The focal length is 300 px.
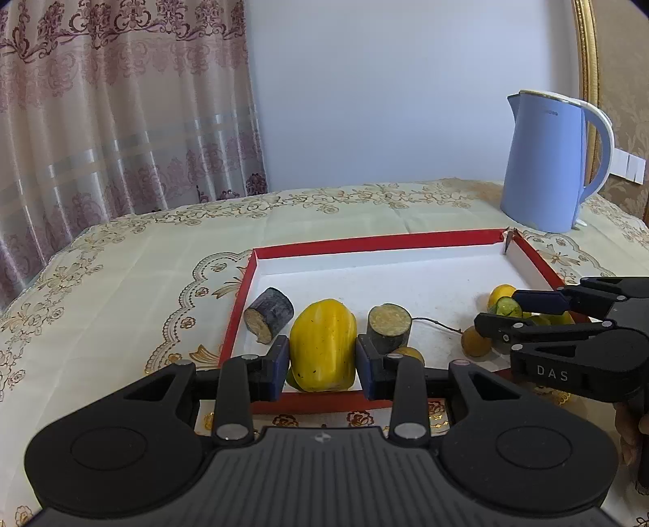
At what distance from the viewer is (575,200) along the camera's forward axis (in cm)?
37.5

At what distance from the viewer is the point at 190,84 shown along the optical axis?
87.1cm

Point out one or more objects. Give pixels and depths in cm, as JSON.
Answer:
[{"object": "yellow fruit", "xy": [323, 345], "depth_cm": 14.0}]

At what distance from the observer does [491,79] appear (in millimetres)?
768

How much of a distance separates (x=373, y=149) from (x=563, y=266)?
91.4 centimetres

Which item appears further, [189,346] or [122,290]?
[122,290]

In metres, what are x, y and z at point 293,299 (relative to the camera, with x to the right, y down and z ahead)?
(-0.029, 0.030, 0.306)

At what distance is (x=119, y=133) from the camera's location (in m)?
0.699

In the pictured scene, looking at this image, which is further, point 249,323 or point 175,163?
point 175,163

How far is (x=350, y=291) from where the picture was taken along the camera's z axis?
1.022ft

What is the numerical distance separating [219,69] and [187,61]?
0.148m

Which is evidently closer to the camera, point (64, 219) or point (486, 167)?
point (64, 219)

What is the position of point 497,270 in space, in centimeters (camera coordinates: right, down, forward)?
(20.7, 0.1, 31.7)

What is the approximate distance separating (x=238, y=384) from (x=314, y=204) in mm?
463

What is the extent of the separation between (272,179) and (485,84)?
3.196 feet

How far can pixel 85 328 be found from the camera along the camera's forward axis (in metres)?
0.281

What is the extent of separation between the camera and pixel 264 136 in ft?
3.978

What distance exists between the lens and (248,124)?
46.08 inches
